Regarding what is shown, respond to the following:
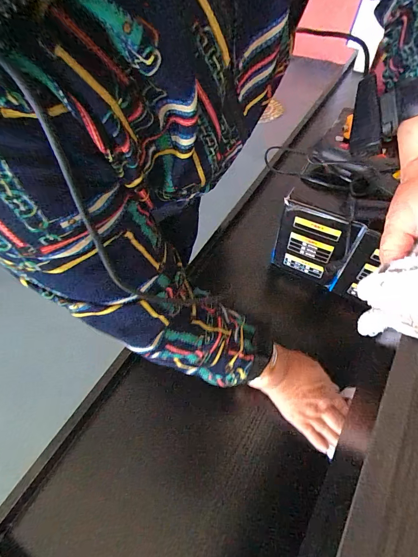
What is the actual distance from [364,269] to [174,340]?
1.123ft

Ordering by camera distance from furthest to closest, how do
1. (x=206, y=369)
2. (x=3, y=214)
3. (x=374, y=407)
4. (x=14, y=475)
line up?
(x=374, y=407) > (x=14, y=475) > (x=206, y=369) > (x=3, y=214)

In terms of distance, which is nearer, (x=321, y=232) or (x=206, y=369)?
(x=206, y=369)

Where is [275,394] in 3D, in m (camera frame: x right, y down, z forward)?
(0.094, 0.163, 0.426)

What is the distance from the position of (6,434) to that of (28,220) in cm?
38.2

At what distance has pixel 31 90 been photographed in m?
0.13

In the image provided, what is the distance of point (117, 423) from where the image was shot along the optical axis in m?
0.47

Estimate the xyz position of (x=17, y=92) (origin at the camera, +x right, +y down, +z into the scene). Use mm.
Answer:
(-78, -76, 124)

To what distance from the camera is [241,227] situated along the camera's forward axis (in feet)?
2.16

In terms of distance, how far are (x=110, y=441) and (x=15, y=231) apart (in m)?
0.40

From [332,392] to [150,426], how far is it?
0.29 meters

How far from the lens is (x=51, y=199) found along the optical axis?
162 millimetres

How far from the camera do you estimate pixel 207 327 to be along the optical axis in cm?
34.2

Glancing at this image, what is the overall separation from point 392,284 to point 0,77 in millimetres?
257

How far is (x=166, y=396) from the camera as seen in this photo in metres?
0.51

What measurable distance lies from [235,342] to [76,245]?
240mm

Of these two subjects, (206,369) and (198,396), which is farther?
(198,396)

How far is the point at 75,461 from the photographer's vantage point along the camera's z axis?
1.411ft

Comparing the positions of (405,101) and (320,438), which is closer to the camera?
(405,101)

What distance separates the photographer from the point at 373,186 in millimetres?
451

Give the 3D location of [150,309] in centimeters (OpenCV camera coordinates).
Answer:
(-5.3, 2.8, 27.4)

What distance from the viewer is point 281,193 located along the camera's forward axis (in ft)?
2.14

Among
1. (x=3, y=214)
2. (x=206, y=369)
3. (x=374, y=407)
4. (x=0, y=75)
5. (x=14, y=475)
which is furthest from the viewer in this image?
(x=374, y=407)
